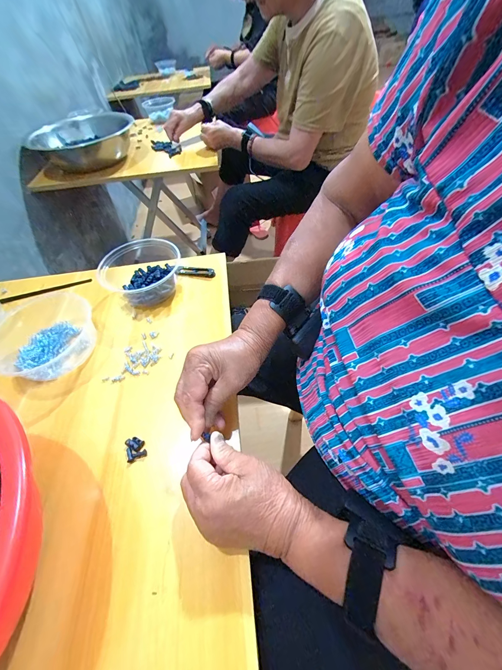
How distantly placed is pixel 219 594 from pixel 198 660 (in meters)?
0.042

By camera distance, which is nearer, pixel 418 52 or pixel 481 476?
pixel 481 476

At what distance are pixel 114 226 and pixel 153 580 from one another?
4.554ft

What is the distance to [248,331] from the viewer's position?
0.316 m

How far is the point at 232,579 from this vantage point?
9.80 inches

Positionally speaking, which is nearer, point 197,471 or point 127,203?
point 197,471

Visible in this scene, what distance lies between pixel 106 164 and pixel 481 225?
1.074 meters

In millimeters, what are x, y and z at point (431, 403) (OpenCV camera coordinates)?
(115, 43, 171)

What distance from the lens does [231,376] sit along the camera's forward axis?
0.293 m

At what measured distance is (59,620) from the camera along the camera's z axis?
0.243 metres

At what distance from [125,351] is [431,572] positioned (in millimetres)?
411

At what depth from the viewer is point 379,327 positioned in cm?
19.9

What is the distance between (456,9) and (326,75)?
0.738m

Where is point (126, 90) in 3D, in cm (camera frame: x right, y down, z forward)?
(-69.1, -135.8, 149.0)

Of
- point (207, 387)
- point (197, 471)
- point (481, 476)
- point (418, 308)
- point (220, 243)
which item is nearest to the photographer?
point (481, 476)

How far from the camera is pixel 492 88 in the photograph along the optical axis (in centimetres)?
13.1

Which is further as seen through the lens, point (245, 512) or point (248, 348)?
point (248, 348)

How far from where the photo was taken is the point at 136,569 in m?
0.259

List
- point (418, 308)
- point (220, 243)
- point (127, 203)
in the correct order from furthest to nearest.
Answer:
1. point (127, 203)
2. point (220, 243)
3. point (418, 308)

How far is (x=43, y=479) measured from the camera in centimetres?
31.1

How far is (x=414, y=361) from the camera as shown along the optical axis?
0.594 feet

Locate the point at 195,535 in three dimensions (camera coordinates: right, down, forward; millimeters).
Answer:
(-57, 204, 273)

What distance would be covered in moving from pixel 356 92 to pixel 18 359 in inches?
40.08
